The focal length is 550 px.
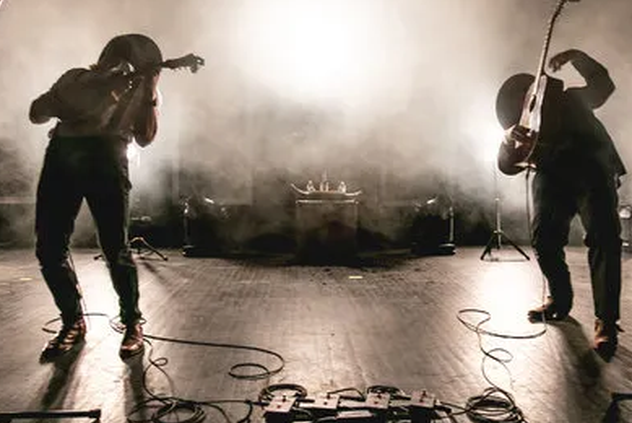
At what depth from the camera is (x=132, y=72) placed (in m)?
3.13

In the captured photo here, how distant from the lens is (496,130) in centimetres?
875

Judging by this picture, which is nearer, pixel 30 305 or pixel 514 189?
pixel 30 305

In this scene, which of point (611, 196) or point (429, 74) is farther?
point (429, 74)

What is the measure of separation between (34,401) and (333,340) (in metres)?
1.63

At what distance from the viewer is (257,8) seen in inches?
322

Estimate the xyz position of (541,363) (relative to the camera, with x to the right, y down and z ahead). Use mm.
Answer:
(1204, 806, 2936)

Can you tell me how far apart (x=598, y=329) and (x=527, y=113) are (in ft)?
4.81

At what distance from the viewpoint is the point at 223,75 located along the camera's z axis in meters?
8.59

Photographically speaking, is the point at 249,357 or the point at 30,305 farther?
the point at 30,305

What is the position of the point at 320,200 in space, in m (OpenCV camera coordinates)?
(0.06, -0.14, 7.00)

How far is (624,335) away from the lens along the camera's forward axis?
11.6 ft

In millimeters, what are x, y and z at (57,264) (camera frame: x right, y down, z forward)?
(-1439, 290, 3071)

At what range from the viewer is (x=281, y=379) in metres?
2.70

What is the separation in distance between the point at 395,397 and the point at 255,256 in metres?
5.59

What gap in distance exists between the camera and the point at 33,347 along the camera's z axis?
3263 millimetres

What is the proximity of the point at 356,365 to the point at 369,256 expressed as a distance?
484 centimetres

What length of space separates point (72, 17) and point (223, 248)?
13.1 ft

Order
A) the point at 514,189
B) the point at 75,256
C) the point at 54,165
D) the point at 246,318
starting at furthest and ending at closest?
the point at 514,189 > the point at 75,256 > the point at 246,318 > the point at 54,165

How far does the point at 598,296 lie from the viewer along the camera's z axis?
10.4ft

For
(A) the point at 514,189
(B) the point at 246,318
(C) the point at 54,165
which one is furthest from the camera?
(A) the point at 514,189

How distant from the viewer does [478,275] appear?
5.94 meters

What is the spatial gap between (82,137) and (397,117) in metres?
6.56
